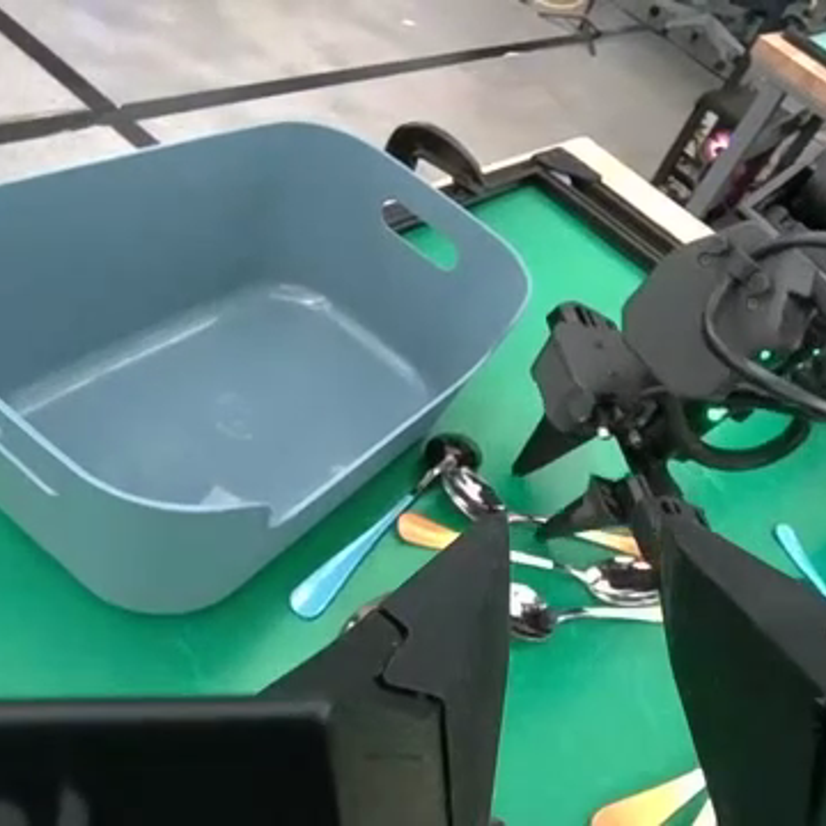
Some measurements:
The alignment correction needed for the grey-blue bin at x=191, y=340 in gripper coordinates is 20.3 cm to the left and 5.0 cm down.
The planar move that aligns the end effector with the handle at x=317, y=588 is 11.0 cm to the left and 14.9 cm down.
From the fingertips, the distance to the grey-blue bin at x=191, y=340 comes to 39.0 cm.
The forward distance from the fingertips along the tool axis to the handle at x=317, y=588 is 22.2 cm.
